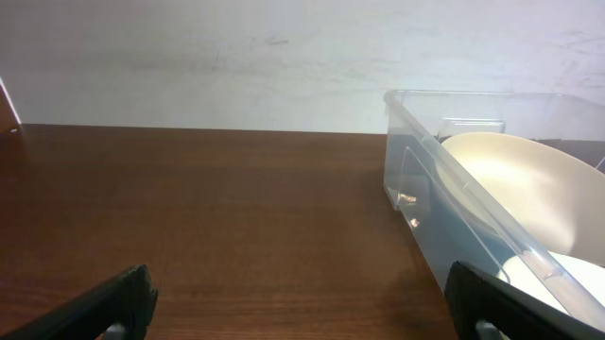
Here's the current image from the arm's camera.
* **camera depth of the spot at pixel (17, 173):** 45.5 centimeters
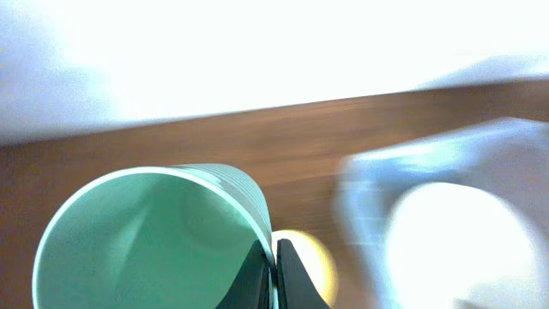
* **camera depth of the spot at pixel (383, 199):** 39.0 centimeters
